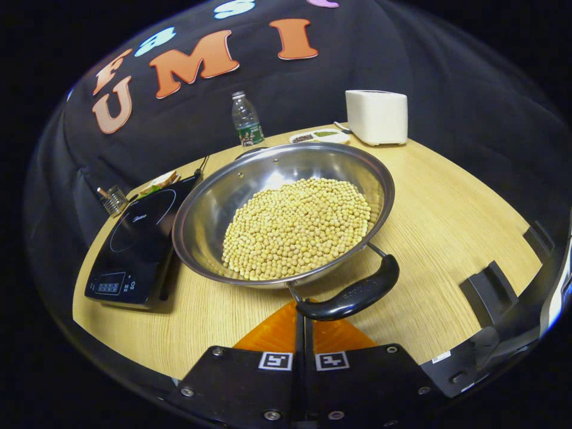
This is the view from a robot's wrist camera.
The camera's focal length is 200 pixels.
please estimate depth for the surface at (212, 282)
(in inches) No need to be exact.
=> I'd say 8 inches.
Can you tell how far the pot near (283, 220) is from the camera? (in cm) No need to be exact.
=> Roughly 23 centimeters from the viewpoint.
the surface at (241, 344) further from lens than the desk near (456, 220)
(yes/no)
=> no
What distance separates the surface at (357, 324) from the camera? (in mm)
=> Close to 128 millimeters.
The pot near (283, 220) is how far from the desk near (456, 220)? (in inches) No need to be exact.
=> I'd say 9 inches.
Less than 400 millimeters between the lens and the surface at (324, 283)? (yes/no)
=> yes
